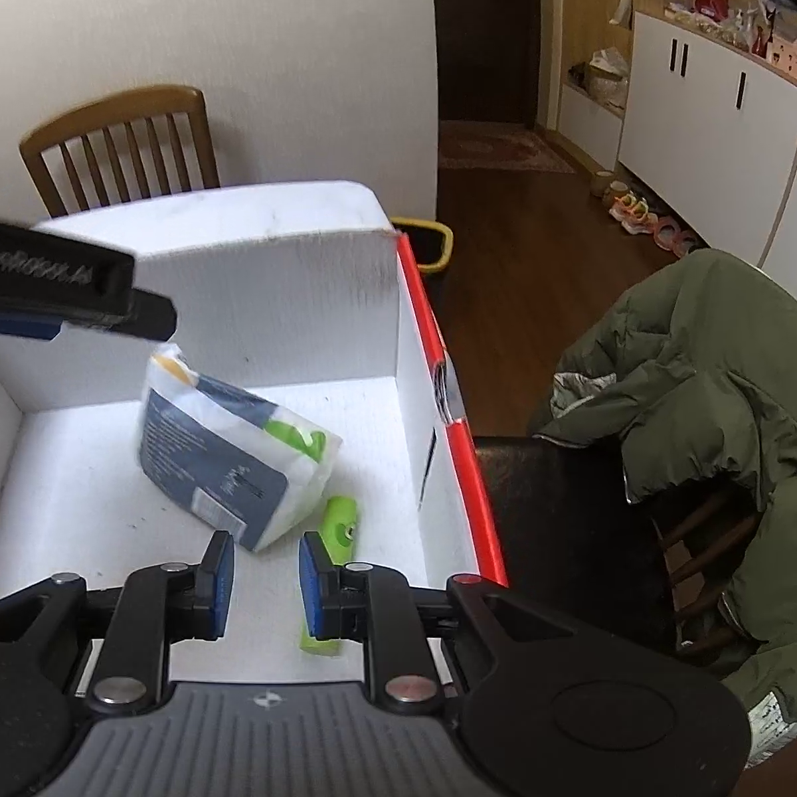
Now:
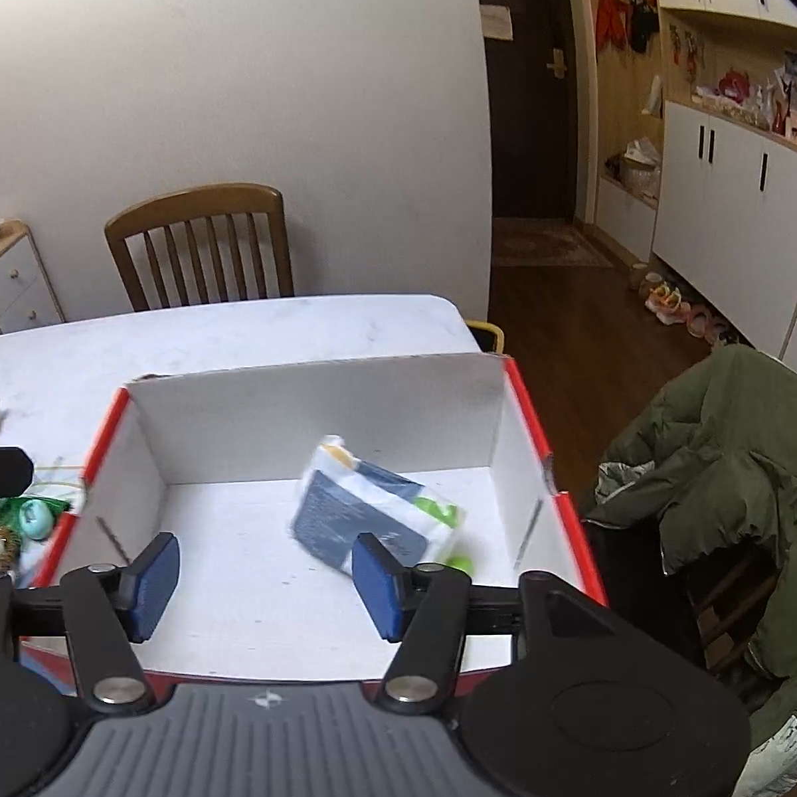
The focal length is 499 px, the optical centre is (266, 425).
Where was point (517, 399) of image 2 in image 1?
[408, 289]
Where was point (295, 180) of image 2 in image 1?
[222, 83]
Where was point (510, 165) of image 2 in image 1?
[466, 68]
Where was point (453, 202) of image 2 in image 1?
[394, 96]
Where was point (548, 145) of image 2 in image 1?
[508, 50]
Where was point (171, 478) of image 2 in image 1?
[24, 405]
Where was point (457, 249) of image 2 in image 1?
[401, 145]
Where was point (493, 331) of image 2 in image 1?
[441, 230]
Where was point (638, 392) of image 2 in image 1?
[601, 301]
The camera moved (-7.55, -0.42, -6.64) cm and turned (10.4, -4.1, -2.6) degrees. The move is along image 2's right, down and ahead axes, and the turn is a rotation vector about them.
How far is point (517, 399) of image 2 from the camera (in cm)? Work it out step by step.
Match in image 1: (408, 289)
Lens distortion: too large to triangulate
Estimated depth ≈ 28.9 cm
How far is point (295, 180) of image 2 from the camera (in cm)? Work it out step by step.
Match in image 1: (222, 83)
Lens distortion: too large to triangulate
Estimated depth ≈ 115.9 cm
